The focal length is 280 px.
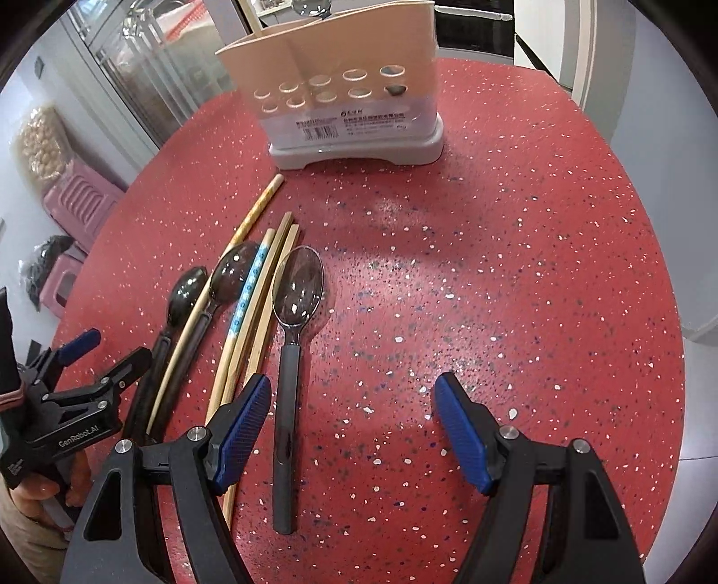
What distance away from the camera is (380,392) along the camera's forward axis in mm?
133

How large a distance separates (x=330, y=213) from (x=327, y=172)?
0.164 feet

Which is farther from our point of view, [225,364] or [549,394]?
[225,364]

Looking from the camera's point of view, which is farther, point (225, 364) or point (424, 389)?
point (225, 364)

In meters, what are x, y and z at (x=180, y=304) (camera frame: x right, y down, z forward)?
(-0.126, -0.002, 0.177)

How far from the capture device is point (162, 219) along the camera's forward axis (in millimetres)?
257

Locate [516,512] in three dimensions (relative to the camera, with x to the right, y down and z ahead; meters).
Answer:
(0.038, 0.048, 0.042)

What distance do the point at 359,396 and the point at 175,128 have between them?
1053 mm

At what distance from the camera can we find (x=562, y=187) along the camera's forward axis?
156 millimetres

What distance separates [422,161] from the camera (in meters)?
0.189

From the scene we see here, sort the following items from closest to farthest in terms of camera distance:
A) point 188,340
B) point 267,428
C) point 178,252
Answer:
point 267,428
point 188,340
point 178,252

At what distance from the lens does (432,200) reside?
0.573ft

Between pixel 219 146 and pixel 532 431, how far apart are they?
1.417 feet

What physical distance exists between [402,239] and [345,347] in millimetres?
75

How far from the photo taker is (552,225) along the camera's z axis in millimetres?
146

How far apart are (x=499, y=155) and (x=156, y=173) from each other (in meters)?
0.484

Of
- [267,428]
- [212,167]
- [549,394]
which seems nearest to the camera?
[549,394]

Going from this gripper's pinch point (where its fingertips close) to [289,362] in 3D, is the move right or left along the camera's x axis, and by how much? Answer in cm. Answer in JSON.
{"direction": "left", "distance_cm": 3.4}

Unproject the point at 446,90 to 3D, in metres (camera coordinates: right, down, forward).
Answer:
(0.117, -0.264, 0.247)

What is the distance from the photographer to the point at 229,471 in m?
0.066

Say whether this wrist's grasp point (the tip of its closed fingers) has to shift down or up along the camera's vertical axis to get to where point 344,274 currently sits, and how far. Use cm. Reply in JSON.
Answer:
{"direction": "up", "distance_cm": 5.6}

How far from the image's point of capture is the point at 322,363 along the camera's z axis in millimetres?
146

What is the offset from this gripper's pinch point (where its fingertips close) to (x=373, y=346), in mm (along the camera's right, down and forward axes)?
(11, -16, 14)

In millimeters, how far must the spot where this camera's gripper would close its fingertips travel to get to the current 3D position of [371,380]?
12

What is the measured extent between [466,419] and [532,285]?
98 mm

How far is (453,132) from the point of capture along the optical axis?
205 millimetres

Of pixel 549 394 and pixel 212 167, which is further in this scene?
pixel 212 167
